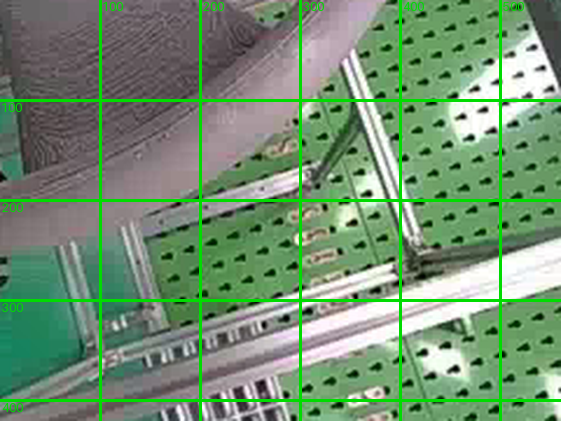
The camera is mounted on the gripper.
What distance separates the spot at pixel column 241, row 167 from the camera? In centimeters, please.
~109.9 cm
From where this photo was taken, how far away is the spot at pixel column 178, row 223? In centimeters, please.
~107.5 cm
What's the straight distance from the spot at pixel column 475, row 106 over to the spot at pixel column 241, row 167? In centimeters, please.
~52.3 cm
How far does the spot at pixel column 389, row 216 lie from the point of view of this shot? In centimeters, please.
~111.7 cm
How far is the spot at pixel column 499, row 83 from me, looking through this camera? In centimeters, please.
~117.8 cm
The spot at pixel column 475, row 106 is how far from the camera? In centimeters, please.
~116.6 cm
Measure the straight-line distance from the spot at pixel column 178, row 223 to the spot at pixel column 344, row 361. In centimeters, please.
~45.5 cm
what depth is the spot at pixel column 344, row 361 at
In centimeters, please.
~107.1 cm
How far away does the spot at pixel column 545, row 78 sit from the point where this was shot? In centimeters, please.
~118.8 cm
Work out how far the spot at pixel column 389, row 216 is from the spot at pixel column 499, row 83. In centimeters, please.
~38.2 cm
